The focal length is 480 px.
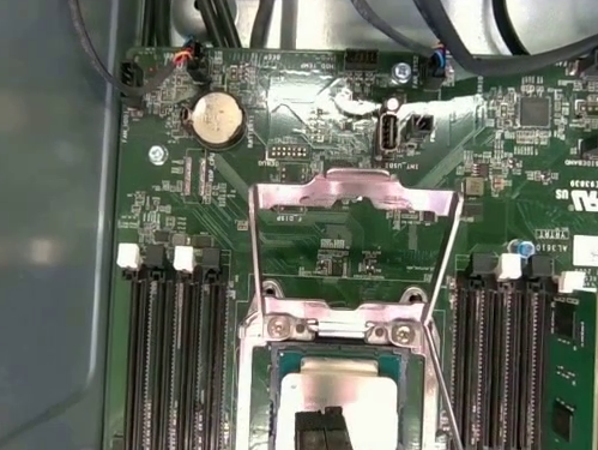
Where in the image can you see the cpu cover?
[356, 191]

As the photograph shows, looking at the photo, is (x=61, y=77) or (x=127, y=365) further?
(x=127, y=365)

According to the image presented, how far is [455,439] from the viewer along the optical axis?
0.578 feet

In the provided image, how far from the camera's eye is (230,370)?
0.594 feet

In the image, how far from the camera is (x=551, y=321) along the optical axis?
17.2cm

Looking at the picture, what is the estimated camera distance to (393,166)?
0.185 m

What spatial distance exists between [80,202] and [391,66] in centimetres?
12.7

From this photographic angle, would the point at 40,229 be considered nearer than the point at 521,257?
Yes

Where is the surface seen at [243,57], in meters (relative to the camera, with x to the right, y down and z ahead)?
(-0.022, -0.067, 0.190)

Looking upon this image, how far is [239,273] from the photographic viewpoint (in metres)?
0.184

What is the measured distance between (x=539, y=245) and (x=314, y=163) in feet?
0.301

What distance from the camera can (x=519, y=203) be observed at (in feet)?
0.601

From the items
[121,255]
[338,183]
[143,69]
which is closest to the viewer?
[338,183]

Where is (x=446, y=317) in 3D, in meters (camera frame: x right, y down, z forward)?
(0.056, 0.035, 0.180)

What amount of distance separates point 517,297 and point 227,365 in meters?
0.112

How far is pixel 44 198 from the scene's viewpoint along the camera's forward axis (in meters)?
0.143

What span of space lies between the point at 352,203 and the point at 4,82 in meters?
0.119

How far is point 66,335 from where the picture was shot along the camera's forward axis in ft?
0.521
